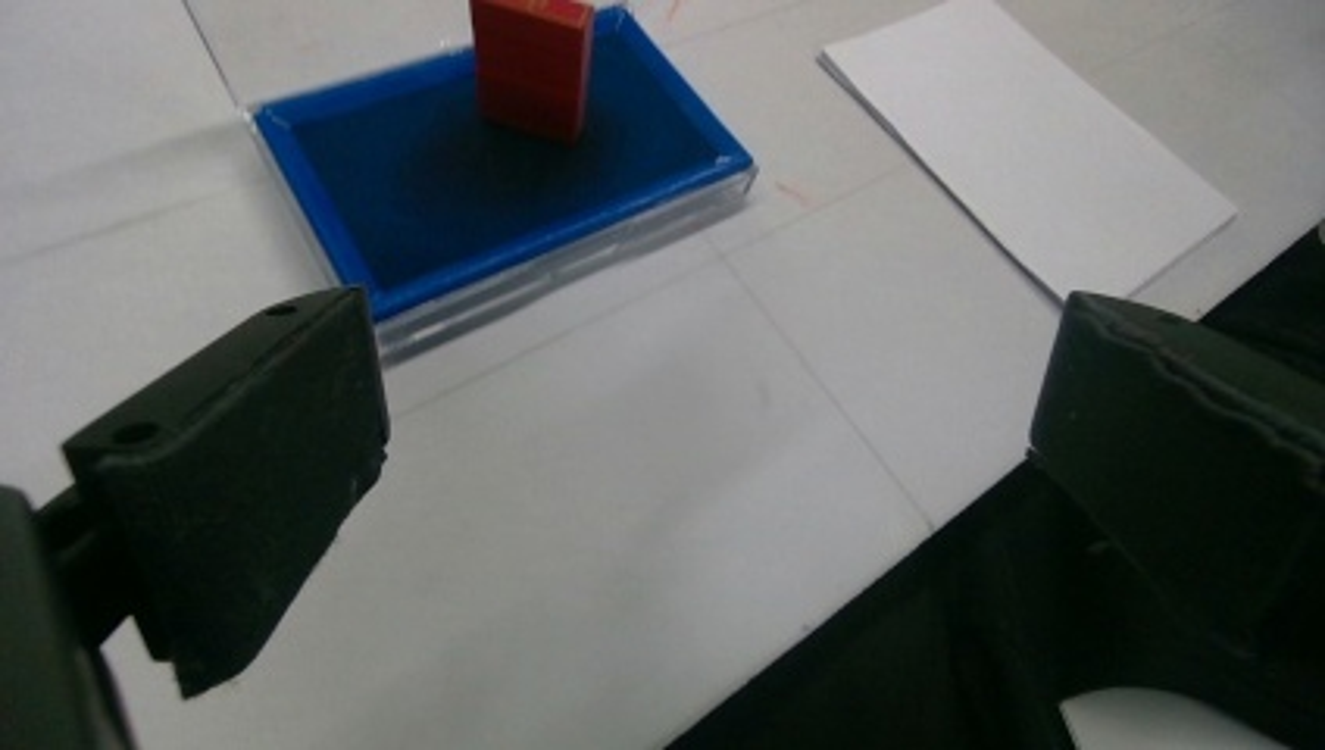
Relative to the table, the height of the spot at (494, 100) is 23 mm.
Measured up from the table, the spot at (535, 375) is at 0 mm.
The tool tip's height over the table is 85 mm.
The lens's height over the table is 178 mm.
